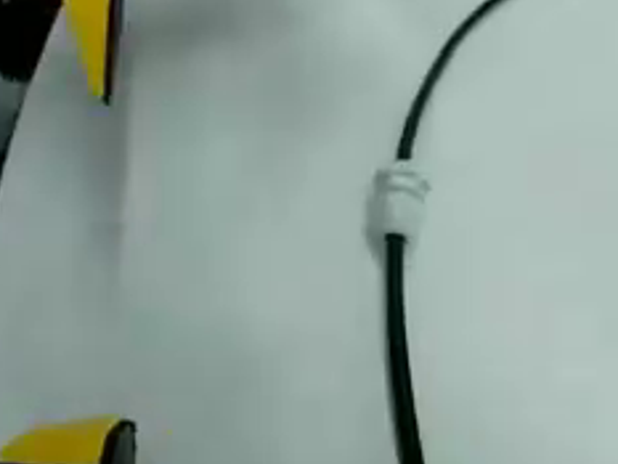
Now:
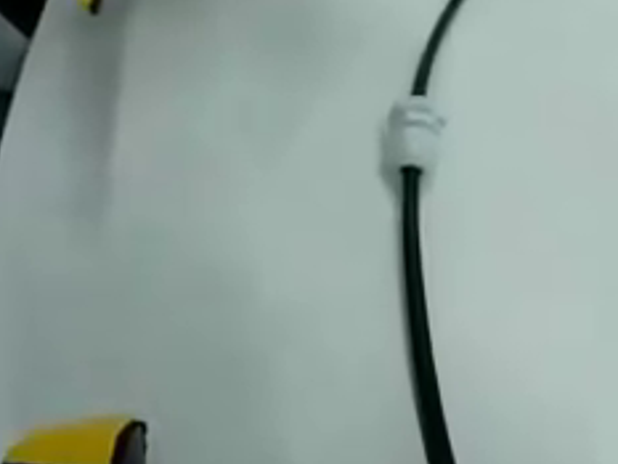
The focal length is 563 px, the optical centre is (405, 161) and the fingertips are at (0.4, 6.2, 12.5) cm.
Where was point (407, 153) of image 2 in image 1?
[391, 219]
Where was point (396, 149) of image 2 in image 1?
[380, 214]
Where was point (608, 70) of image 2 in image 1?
[602, 119]
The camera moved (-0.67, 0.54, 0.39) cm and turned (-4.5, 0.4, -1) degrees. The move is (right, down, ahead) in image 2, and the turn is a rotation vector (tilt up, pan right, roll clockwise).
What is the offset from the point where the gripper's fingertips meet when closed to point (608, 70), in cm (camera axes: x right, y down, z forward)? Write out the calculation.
Same point in image 1: (602, 119)
Lens distortion: too large to triangulate
Depth by eye: about 26.3 cm
Right of the camera: about 10.0 cm
Down from the camera: about -4.5 cm
From the fingertips = (right, down, depth) - fingertips = (10.0, -4.5, 26.3) - (0.4, 6.2, 12.5) = (9.6, -10.7, 13.8) cm
If I closed now, would that point be between the fingertips? no
